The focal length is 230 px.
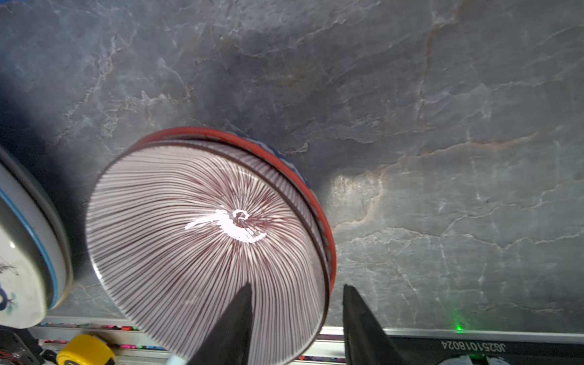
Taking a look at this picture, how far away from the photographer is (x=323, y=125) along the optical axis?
135 mm

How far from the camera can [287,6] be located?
11.4cm

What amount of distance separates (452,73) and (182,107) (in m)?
0.158

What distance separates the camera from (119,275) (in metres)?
0.113

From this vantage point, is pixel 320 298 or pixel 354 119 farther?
pixel 354 119

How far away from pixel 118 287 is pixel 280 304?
7.9 centimetres

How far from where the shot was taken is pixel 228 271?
14.3cm

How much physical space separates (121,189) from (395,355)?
11.6 centimetres

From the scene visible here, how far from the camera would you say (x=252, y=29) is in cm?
12.2

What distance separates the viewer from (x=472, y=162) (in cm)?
12.8

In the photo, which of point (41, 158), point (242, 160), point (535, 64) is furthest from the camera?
point (41, 158)

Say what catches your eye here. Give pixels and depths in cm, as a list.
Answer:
- pink striped bowl [198, 241]: 13.9 cm

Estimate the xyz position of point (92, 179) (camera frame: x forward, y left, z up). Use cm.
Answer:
(18.6, 16.0, 0.3)

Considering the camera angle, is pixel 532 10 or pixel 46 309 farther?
pixel 46 309

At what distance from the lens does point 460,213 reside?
0.142m

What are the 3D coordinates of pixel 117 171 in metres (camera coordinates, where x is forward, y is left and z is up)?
(0.093, 0.070, 0.005)

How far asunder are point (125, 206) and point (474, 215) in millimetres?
193

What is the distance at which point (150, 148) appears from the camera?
84mm
